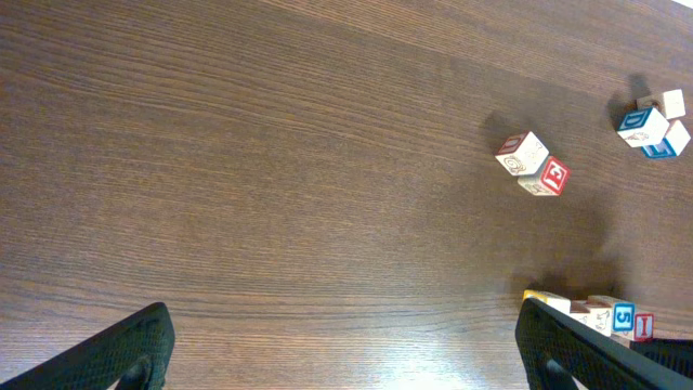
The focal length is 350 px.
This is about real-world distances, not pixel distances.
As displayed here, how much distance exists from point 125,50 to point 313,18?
0.15m

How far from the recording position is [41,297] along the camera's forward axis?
0.824 feet

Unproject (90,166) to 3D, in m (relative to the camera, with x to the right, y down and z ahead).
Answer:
(-0.193, -0.022, 0.261)

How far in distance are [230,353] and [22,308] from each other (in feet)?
0.49

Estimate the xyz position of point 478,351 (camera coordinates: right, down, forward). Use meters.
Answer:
(0.133, 0.158, 0.356)

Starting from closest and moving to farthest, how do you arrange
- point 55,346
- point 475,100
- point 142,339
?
point 142,339
point 55,346
point 475,100

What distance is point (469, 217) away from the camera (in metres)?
0.35

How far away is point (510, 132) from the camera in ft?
1.21

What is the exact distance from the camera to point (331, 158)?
314 millimetres

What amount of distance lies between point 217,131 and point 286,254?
0.383ft

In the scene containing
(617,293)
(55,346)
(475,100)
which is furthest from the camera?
(617,293)

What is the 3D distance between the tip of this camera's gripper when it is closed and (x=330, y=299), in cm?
22.5

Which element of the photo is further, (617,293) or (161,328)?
(617,293)

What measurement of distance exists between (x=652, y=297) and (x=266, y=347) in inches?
18.21

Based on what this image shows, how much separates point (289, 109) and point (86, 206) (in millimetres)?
172

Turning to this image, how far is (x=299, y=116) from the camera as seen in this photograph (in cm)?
30.6

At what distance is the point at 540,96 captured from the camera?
38.1cm

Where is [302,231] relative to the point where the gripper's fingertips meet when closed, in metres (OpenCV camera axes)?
(-0.038, -0.003, 0.211)

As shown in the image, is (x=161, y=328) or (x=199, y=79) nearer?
(x=161, y=328)

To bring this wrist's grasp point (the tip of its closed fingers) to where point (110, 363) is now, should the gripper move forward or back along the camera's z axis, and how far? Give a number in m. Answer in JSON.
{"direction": "back", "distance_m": 0.024}

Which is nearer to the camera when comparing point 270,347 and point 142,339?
point 142,339

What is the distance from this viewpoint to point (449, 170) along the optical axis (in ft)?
1.14

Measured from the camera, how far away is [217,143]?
28.7 cm

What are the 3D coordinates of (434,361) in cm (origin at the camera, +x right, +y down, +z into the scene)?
(8.5, 16.1, 34.2)

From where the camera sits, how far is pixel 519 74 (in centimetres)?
37.4

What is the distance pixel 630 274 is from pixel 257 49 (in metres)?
0.49

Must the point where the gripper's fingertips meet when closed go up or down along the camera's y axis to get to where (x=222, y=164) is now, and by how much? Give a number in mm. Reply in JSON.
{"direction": "up", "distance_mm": 60}
